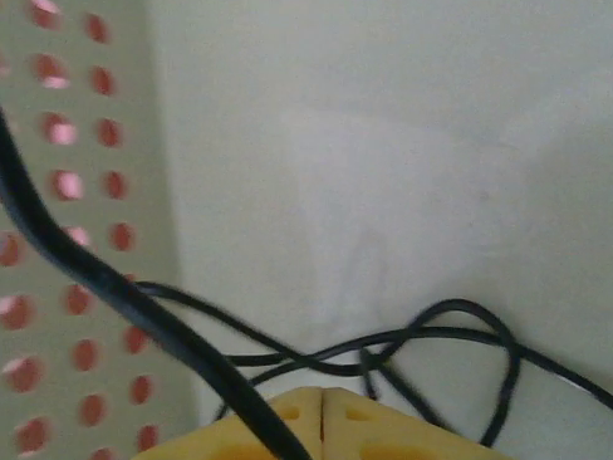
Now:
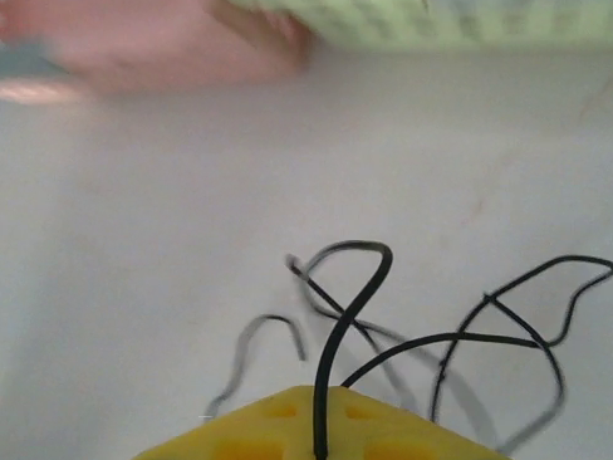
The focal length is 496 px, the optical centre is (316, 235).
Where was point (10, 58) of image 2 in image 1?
out of view
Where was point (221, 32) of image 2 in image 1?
out of view
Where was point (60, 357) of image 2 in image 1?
out of view
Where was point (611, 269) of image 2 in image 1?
out of view
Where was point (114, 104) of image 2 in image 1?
out of view
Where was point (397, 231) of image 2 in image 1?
out of view
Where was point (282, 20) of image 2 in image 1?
out of view
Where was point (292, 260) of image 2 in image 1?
out of view
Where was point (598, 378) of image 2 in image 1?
out of view
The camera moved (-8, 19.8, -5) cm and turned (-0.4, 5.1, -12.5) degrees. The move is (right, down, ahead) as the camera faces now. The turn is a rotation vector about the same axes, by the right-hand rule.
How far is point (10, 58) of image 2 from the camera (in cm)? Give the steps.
Same point in image 1: out of view, so can't triangulate
Estimated depth ≈ 17.5 cm
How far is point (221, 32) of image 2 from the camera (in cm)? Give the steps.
Same point in image 1: out of view, so can't triangulate
Estimated depth ≈ 15.4 cm
